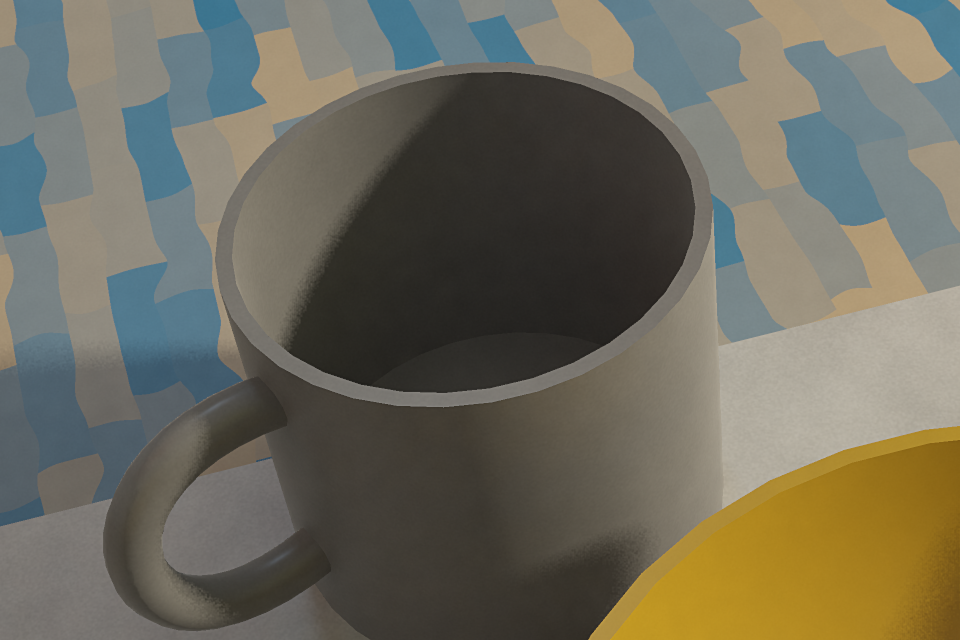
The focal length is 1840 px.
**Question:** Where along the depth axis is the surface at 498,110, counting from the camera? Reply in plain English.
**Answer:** 0.353m, roughly.

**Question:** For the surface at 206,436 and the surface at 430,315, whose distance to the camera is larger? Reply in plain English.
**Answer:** the surface at 430,315

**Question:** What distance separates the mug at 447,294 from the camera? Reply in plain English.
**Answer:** The mug at 447,294 sits about 0.387m away.

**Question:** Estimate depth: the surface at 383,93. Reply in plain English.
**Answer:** About 0.346m.

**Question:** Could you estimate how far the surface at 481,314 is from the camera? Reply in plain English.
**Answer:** 0.393m from the camera.

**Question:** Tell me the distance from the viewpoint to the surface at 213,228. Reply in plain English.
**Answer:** Estimated at 0.439m.

